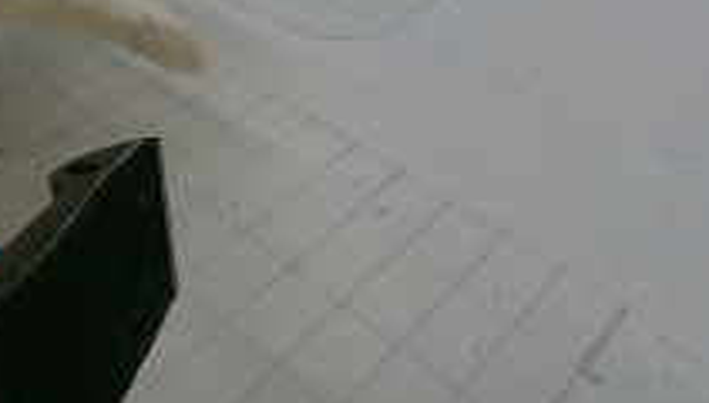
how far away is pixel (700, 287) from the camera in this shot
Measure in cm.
20
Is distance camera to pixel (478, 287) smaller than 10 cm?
no
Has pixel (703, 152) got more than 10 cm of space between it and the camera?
yes
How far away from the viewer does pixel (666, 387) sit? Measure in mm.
177
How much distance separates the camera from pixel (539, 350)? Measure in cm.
18
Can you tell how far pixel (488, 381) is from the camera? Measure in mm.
180
